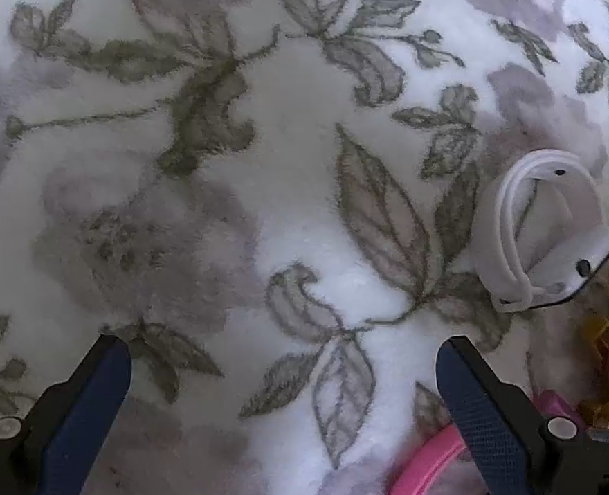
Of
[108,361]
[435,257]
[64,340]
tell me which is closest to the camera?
[108,361]

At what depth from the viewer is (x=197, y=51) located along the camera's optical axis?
133mm

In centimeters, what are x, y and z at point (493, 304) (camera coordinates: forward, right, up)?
(14.1, 6.7, -2.1)

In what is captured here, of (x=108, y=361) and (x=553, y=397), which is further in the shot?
(x=553, y=397)

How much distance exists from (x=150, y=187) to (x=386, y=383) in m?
0.10

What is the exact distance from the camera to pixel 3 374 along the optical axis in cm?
11.2

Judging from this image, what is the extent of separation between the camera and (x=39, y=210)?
0.392ft

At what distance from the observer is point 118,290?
12.2cm

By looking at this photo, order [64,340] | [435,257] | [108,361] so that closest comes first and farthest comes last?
[108,361]
[64,340]
[435,257]

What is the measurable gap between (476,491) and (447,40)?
0.578 feet

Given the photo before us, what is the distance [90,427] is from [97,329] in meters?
0.04

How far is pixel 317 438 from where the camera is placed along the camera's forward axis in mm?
127

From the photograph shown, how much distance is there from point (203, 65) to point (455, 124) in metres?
0.09

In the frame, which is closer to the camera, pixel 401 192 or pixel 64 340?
pixel 64 340

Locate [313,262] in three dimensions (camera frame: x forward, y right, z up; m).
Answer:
(0.132, 0.003, -0.005)

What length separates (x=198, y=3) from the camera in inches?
5.30

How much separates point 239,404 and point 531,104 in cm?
16.0

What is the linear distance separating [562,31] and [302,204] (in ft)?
0.53

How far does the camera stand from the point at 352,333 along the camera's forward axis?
0.433ft

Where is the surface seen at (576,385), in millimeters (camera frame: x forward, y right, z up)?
(144, 113, -58)

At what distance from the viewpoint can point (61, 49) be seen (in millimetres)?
125

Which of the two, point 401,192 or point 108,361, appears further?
point 401,192

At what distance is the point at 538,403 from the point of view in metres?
0.14
